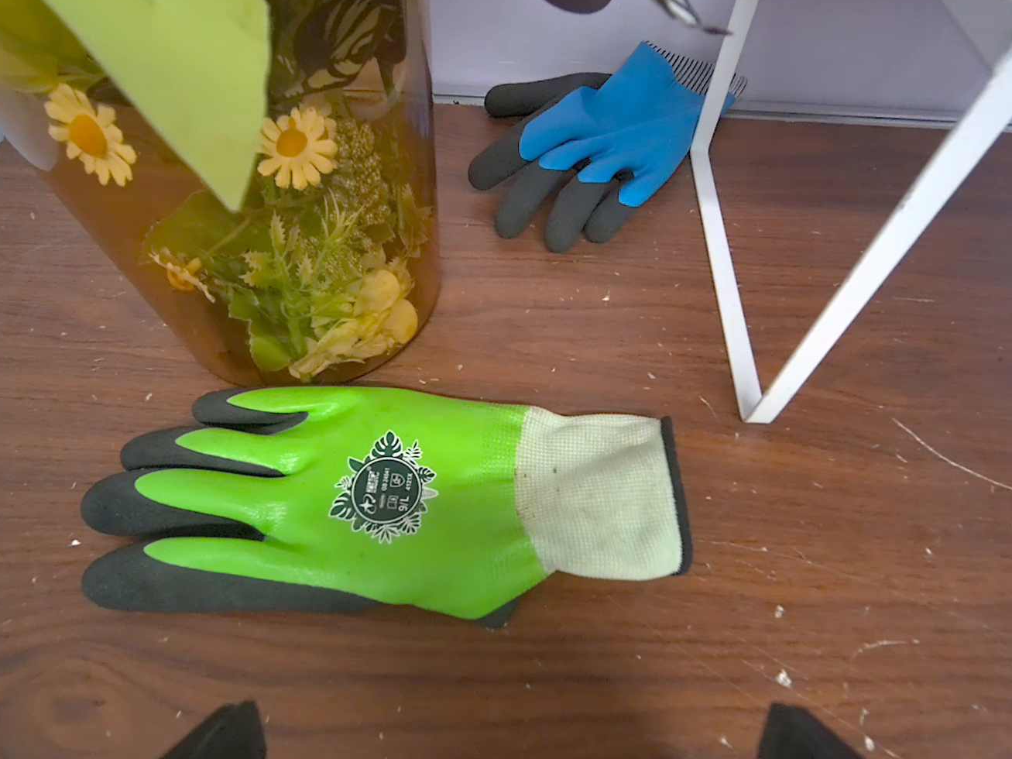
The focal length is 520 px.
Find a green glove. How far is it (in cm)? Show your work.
Location: (336, 499)
Endpoints: (89, 492), (685, 516)
Span in the image = sqrt((685 - 89)^2 + (516 - 492)^2) = 596 px
Real span: about 24.0 cm
Distance = focal length * real span / span in the image = 520 * 24.0 / 596 = 20.9 cm
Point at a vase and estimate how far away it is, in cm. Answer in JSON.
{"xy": [294, 286], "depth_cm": 20.6}
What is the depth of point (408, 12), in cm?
16.3
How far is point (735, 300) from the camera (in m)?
0.289
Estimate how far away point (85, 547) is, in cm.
21.9
